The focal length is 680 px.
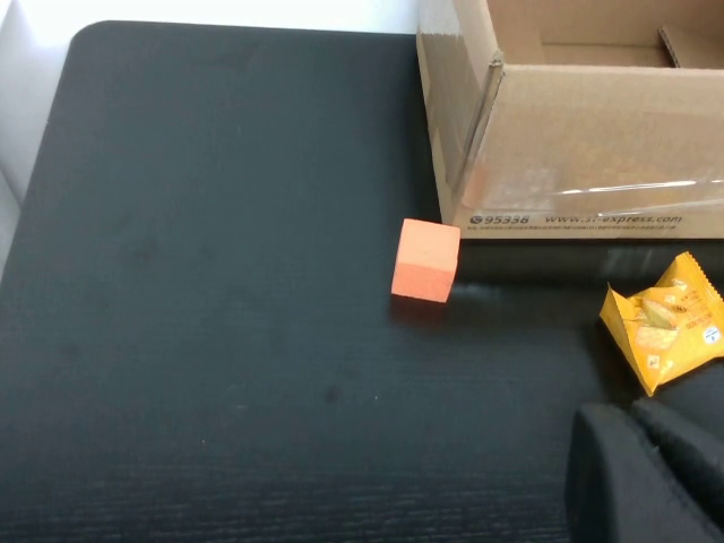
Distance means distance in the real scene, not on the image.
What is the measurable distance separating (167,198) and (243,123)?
9.2 cm

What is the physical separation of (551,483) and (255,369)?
0.595ft

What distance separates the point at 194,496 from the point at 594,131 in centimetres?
29.4

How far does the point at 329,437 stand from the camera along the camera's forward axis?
1.273ft

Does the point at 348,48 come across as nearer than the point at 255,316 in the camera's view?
No

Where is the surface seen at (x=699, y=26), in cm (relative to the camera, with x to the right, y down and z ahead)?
(29.1, -21.7, 58.6)

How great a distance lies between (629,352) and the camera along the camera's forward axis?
418mm

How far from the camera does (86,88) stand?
0.54 m

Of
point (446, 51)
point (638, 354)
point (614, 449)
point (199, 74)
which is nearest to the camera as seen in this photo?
point (614, 449)

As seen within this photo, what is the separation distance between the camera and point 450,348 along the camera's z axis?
0.43 meters

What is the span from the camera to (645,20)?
1.908 feet

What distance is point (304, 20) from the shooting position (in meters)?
0.60

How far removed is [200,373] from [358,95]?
27.2 centimetres

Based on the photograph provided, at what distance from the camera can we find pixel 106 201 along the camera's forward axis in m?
0.48

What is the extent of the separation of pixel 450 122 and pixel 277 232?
0.452 feet

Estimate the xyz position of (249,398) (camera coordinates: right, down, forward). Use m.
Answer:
(-0.063, 0.069, 0.399)

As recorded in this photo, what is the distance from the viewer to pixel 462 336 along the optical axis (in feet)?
1.42

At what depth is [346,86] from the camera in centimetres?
56.3

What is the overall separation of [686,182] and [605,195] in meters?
0.05

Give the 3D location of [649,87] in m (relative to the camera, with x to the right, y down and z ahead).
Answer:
(0.150, -0.099, 0.355)

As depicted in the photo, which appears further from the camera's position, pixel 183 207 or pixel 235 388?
pixel 183 207

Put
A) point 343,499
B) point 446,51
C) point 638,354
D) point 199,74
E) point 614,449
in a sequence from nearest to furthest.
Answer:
point 614,449 < point 343,499 < point 638,354 < point 446,51 < point 199,74
